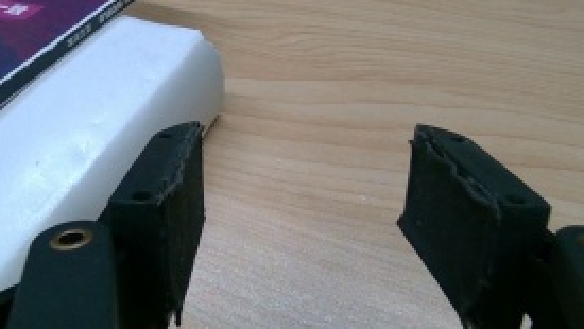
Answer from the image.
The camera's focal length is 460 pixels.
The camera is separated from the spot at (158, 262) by 7.3 cm.
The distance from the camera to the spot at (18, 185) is 11.1 cm.
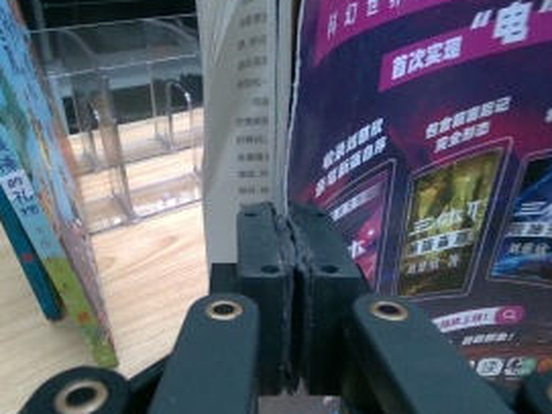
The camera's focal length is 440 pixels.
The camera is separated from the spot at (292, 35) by 8.9 cm.
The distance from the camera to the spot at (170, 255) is 31.6 cm.
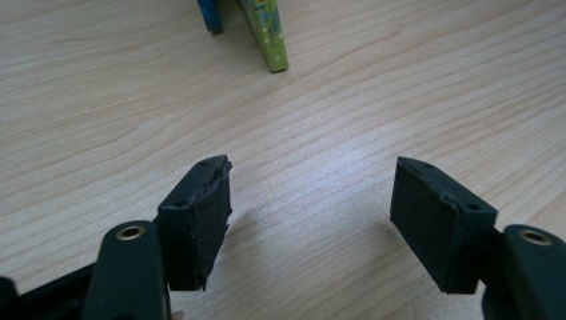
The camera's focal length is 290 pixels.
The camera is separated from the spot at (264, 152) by 13.0 cm.
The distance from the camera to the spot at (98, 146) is 13.5 cm.
